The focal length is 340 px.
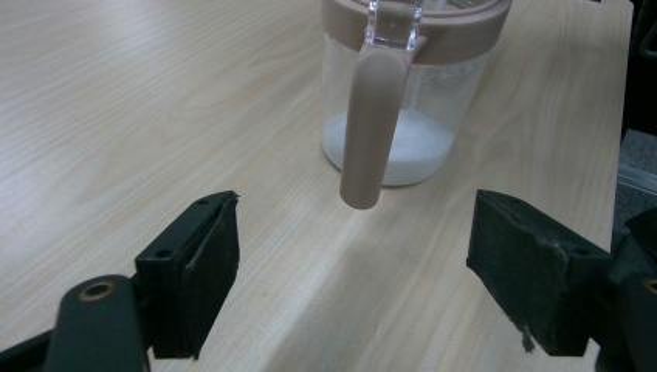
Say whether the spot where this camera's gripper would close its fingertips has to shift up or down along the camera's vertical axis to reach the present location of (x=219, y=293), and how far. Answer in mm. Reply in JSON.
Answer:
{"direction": "down", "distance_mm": 20}

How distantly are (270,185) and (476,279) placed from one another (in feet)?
0.383

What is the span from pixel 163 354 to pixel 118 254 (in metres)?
0.112

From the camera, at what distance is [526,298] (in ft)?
0.243

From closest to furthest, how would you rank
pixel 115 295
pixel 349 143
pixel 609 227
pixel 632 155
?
pixel 115 295
pixel 349 143
pixel 609 227
pixel 632 155

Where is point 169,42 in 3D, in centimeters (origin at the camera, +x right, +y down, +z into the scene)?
(-14.0, -12.7, 29.4)

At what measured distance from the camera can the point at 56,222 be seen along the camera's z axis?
0.171 m

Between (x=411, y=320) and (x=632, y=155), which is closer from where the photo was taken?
(x=411, y=320)

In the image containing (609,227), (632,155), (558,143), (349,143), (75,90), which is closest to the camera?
(349,143)

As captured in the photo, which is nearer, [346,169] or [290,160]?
[346,169]

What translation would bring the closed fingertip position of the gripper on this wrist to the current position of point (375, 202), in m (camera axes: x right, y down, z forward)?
(0.012, 0.000, 0.038)

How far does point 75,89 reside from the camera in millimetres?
246

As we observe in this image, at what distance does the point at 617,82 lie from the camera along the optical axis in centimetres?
27.2

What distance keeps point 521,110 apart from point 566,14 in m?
0.209

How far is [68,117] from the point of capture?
225mm

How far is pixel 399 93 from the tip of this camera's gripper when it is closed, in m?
0.042

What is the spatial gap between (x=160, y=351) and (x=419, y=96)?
0.129 m

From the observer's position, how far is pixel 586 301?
6.4 centimetres

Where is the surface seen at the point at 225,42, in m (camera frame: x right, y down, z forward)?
(-0.092, -0.128, 0.297)

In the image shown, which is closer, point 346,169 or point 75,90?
point 346,169

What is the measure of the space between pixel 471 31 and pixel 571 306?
99 millimetres

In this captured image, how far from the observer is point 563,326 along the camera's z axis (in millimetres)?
66

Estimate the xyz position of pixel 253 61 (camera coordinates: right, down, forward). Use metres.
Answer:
(-0.062, -0.104, 0.278)

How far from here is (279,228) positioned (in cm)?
17.3

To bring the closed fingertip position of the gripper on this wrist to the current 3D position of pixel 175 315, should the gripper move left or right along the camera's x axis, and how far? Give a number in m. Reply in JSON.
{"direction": "left", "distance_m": 0.040}

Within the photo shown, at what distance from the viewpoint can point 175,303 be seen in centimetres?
6.6

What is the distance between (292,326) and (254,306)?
0.019 m
